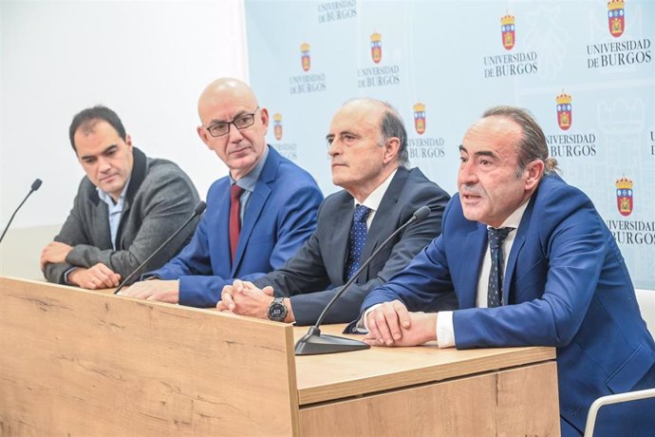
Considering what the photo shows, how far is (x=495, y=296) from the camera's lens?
114 inches

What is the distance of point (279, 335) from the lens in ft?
7.08

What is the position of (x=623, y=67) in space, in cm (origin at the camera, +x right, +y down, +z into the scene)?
(106, -54, 369)

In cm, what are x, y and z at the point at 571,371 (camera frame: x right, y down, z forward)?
(64, 40, 270)

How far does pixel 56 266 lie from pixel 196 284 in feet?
4.15

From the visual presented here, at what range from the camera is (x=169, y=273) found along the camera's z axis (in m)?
4.38

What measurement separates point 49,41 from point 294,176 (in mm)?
2960

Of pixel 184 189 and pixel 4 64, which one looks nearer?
pixel 184 189

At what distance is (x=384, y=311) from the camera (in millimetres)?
2732

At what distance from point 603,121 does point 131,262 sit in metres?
2.13

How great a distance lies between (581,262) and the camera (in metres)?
2.66

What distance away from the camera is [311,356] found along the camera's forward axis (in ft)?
8.59

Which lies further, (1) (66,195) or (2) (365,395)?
(1) (66,195)

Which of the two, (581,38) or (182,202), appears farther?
(182,202)

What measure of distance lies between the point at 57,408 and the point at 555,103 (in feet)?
7.07

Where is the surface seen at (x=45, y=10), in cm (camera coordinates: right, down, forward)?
(-178, -131, 645)

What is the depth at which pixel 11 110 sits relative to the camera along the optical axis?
646 centimetres

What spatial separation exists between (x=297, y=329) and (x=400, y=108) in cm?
184

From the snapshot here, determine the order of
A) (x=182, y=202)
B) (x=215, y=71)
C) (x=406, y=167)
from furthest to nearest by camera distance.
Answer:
(x=215, y=71), (x=182, y=202), (x=406, y=167)

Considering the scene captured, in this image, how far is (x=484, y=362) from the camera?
250cm

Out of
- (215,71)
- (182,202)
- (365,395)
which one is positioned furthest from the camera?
(215,71)

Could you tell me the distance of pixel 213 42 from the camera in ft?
20.0

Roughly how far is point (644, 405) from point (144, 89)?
14.4 ft
